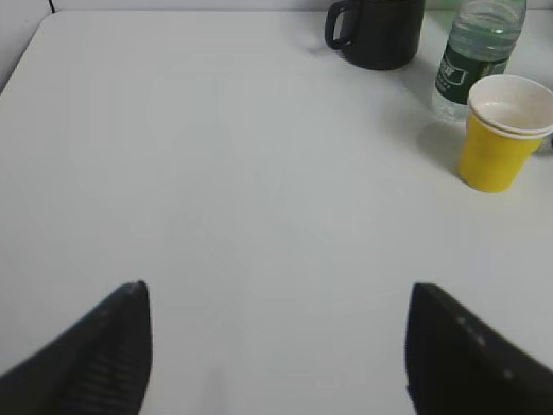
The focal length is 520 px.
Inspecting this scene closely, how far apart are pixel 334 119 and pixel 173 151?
0.17 meters

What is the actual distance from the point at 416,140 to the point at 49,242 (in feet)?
1.14

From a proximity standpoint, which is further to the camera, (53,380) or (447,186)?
(447,186)

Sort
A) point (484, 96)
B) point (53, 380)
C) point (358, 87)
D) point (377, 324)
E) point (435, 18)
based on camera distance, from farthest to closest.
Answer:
point (435, 18) → point (358, 87) → point (484, 96) → point (377, 324) → point (53, 380)

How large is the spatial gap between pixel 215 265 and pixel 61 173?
0.18 m

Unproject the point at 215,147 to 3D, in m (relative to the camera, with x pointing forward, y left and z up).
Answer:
(0.499, 0.058, 0.058)

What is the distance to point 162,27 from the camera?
0.64m

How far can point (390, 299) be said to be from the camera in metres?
0.39

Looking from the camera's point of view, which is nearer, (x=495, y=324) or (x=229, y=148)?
(x=495, y=324)

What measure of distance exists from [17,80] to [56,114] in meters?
0.08

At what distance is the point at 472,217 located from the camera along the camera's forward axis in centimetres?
45.0

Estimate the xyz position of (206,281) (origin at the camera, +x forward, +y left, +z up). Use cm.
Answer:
(40.0, 5.3, -5.6)

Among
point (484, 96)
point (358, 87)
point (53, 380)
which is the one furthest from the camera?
point (358, 87)

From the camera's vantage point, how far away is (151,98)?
54.6cm

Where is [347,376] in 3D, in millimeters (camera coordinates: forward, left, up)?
(355, -47, -112)

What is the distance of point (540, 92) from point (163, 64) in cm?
38.4

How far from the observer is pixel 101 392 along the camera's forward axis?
3.51 inches

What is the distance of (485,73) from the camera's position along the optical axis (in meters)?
0.48

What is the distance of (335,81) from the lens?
22.55 inches

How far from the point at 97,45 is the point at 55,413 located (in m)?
0.61

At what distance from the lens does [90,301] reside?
387 mm

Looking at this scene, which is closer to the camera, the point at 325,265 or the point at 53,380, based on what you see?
the point at 53,380

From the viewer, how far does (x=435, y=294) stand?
0.11 metres
